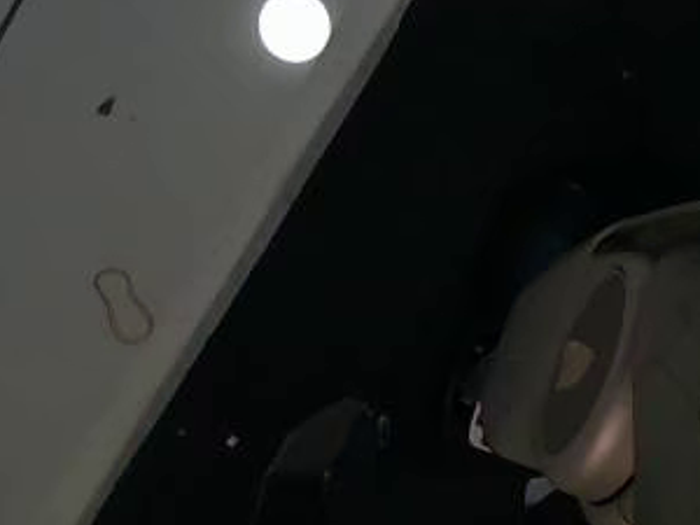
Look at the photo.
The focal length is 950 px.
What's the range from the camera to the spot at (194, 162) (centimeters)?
62.7 cm
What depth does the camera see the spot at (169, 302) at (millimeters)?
646 mm
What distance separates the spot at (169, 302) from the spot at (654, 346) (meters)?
0.455 m
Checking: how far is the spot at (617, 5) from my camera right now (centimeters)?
57.8 cm
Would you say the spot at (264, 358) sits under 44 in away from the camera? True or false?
true
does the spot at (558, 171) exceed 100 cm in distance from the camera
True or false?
false
